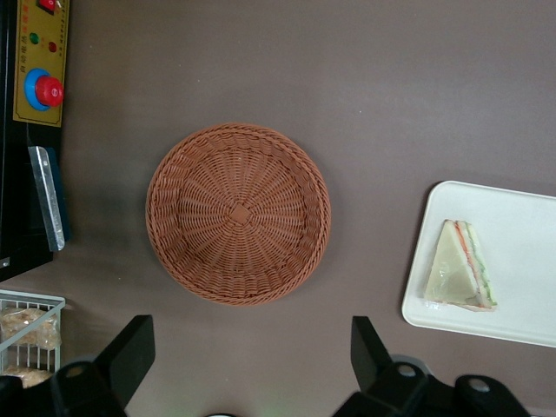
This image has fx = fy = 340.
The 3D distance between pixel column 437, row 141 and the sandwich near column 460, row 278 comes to 241 millimetres.
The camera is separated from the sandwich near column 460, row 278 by 586 millimetres.
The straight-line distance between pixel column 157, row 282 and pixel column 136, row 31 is 428 millimetres.
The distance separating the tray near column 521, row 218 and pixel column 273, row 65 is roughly 491 millimetres.
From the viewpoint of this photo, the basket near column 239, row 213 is 575 millimetres away.
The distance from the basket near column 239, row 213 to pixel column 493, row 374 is 563 millimetres.
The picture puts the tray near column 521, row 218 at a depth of 571 millimetres.
